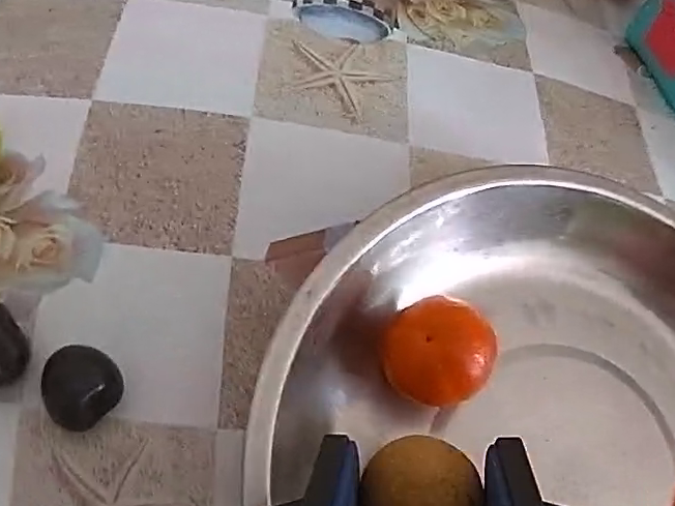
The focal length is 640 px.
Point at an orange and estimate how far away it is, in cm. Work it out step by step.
Pixel: (440, 349)
Edge pixels: (386, 328), (489, 373)
Apparent size = sqrt((489 - 386)^2 + (373 - 328)^2) = 112 px
True size ≈ 3.6 cm
Distance = focal length * true size / apparent size = 640 * 3.6 / 112 = 20.6 cm
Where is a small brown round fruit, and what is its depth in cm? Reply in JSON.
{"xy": [422, 488], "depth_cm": 11.5}
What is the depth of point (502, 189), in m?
0.23
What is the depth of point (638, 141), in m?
0.32
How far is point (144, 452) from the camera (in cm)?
18.4
